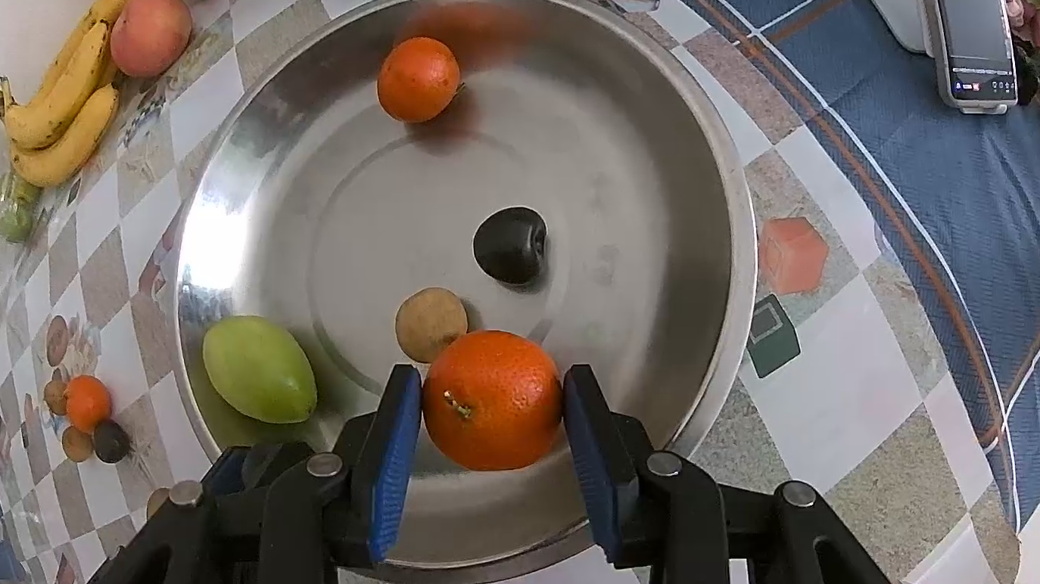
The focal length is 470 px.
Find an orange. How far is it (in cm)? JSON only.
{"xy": [490, 392], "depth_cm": 11.3}
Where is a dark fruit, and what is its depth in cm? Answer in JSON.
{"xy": [512, 239], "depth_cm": 15.4}
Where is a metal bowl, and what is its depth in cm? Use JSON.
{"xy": [327, 208], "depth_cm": 20.2}
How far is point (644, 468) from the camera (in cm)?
7.6
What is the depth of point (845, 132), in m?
0.149
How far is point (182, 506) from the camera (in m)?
0.060
